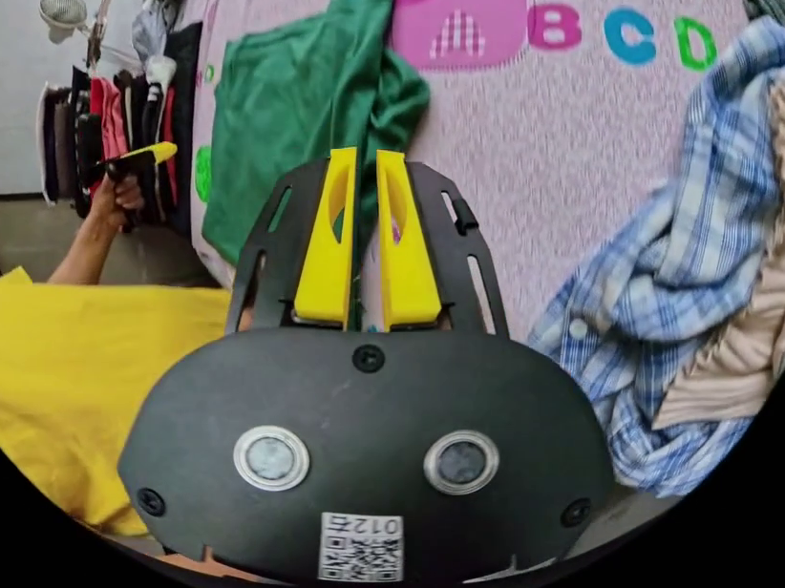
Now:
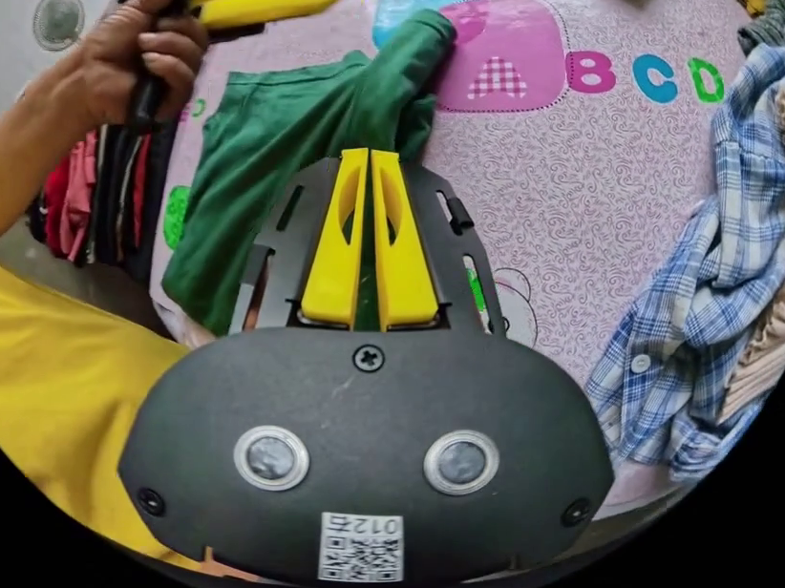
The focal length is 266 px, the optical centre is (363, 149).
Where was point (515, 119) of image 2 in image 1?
[472, 77]
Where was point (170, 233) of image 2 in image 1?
[202, 189]
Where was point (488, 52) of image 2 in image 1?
[451, 5]
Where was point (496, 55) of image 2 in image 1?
[458, 9]
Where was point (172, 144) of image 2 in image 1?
[193, 106]
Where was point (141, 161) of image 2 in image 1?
[167, 128]
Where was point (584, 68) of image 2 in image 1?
[548, 22]
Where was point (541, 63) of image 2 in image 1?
[503, 17]
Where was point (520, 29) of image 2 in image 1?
out of view
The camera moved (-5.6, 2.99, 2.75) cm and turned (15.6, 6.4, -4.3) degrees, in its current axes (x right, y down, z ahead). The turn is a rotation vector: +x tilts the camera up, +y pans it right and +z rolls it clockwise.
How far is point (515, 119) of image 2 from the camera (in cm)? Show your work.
Same point in image 1: (472, 77)
Lens distortion: too large to triangulate
Estimated depth ≈ 20.0 cm
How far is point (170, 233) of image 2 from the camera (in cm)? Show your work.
Same point in image 1: (202, 189)
Lens distortion: too large to triangulate
Estimated depth ≈ 44.0 cm
